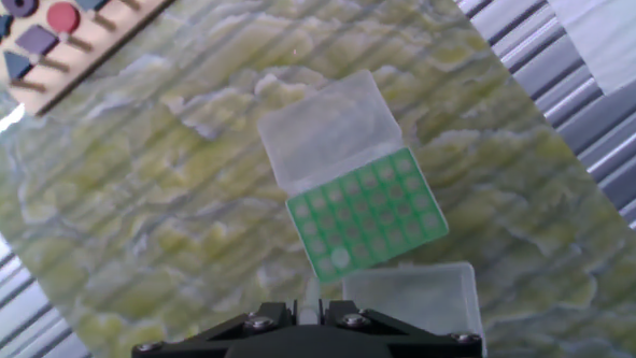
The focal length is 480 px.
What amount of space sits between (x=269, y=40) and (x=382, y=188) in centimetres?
24.3

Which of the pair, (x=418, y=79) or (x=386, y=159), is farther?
(x=418, y=79)

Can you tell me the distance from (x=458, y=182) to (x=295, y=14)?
0.271 m

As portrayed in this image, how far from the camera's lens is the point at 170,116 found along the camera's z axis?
0.579 meters

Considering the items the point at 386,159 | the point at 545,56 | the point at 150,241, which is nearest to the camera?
the point at 386,159

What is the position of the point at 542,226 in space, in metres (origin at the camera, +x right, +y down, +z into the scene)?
(0.256, 0.054, 0.557)

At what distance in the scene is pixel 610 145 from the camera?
0.551 meters

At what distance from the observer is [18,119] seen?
0.592 meters

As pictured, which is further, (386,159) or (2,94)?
(2,94)

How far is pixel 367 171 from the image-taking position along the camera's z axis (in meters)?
0.441

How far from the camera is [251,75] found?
0.570 meters

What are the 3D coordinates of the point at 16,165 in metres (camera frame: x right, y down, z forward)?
(-0.368, -0.017, 0.595)

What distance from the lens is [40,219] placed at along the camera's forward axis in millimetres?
597

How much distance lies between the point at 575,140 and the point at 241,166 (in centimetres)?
38.3

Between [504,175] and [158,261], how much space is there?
0.420 metres

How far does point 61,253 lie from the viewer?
0.598 meters

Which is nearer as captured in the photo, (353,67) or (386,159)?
(386,159)

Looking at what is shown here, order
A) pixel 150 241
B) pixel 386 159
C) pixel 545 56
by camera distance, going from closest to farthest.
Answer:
pixel 386 159
pixel 545 56
pixel 150 241

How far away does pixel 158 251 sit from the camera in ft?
1.936

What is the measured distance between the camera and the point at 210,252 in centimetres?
58.6

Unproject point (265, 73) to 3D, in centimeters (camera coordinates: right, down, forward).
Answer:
(-6.2, -12.4, 56.8)
